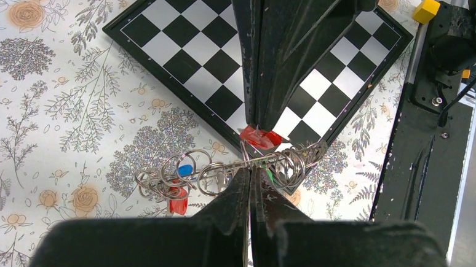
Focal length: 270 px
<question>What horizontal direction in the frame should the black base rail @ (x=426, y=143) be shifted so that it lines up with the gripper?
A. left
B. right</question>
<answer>A.</answer>
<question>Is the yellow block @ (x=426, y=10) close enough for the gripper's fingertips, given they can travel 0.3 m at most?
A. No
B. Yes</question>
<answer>A.</answer>
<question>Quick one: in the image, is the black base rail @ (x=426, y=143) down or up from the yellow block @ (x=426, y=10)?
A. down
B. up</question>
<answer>A.</answer>
